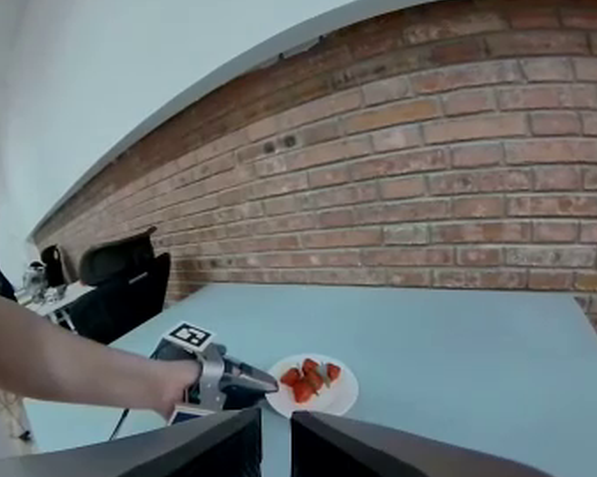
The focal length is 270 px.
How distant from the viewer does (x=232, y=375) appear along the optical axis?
0.340m

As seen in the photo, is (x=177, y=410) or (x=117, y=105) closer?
(x=177, y=410)

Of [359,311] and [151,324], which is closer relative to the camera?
[359,311]

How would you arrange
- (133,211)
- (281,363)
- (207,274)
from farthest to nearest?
(133,211)
(207,274)
(281,363)

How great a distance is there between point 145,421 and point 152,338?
0.352 meters

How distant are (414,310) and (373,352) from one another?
0.576 feet

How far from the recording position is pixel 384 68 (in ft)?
1.911

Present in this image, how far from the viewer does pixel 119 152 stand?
3.501 ft

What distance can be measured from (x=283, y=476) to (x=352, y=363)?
238mm

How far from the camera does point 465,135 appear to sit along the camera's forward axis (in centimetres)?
54.3

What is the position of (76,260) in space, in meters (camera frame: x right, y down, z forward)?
(-2.068, 0.143, 2.025)

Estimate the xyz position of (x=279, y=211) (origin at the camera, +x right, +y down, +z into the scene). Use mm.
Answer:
(-57, -86, 828)

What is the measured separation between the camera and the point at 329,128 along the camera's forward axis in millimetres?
687

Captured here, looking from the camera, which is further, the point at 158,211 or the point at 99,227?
the point at 99,227

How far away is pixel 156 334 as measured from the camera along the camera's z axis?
2.322ft

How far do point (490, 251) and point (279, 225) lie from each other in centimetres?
58.5

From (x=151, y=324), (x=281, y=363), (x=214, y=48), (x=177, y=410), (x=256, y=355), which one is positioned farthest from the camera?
(x=151, y=324)

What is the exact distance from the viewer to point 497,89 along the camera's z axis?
48.2 cm

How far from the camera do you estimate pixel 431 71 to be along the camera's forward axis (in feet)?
1.764

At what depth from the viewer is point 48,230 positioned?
232.7cm

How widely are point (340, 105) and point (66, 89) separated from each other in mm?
1437

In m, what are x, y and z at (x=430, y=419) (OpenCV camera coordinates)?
(0.190, 0.244, 0.302)

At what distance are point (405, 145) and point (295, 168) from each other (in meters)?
0.300
